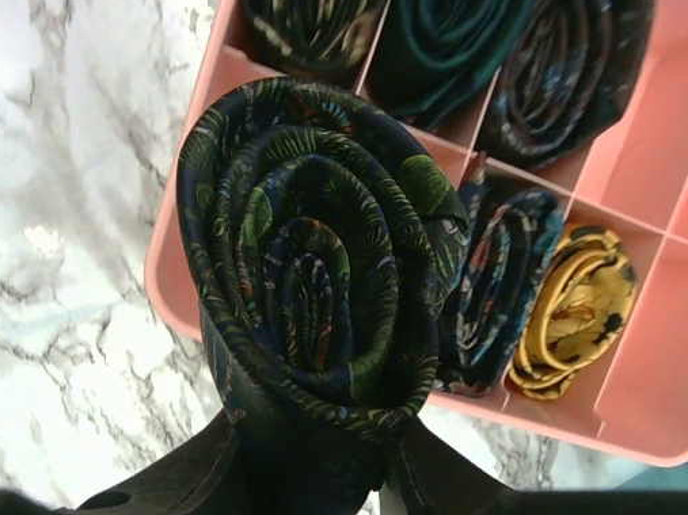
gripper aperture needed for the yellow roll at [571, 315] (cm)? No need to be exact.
5 cm
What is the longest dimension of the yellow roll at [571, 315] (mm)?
100 mm
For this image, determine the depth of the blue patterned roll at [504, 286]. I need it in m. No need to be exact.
0.27 m
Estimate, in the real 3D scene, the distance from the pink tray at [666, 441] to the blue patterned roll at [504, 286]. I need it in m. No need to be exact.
0.13 m
